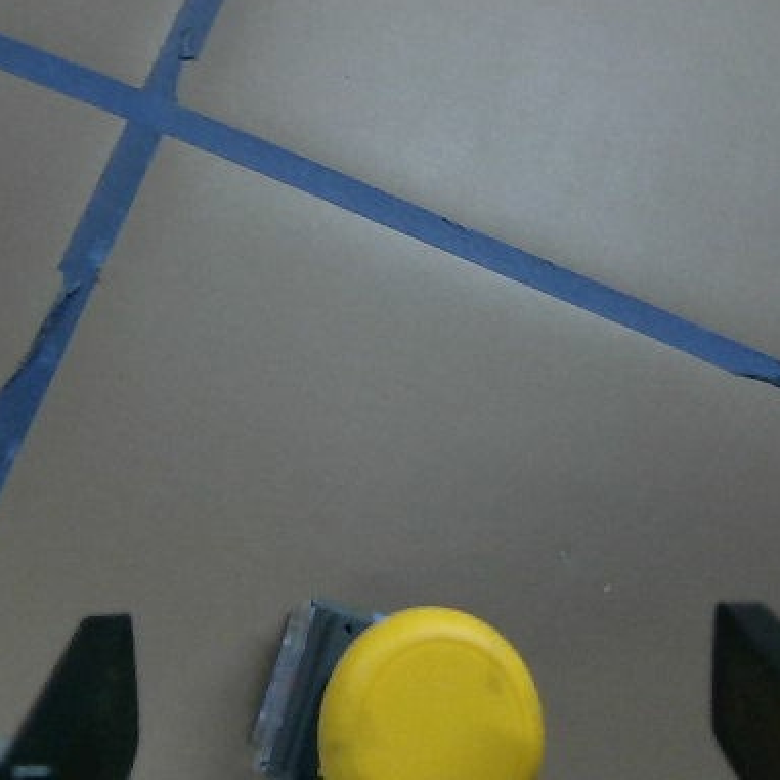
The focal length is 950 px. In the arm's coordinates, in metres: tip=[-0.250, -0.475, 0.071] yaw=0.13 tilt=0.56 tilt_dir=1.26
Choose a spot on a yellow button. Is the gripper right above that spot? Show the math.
Yellow button: at (430, 699)
Spot straight below the gripper: (416, 631)
Offset right in the picture ≈ 0.002 m
Offset up in the picture ≈ -0.010 m
Picture right, in the arm's axes = (cos(yaw), sin(yaw)) = (cos(0.13), sin(0.13)) = (0.992, 0.130)
Picture up, in the arm's axes = (-sin(yaw), cos(yaw)) = (-0.130, 0.992)
Move = offset right × picture right + offset up × picture up = 0.002 × (0.992, 0.130) + (-0.010) × (-0.130, 0.992) = (0.003, -0.010) m
New position = tip + move = (-0.250, -0.475) + (0.003, -0.010) = (-0.247, -0.485) m
Length of the move = √(0.003² + (-0.010)²) = 0.010 m
Lined up (within 0.02 m)? 0.010 < 0.02, so yes
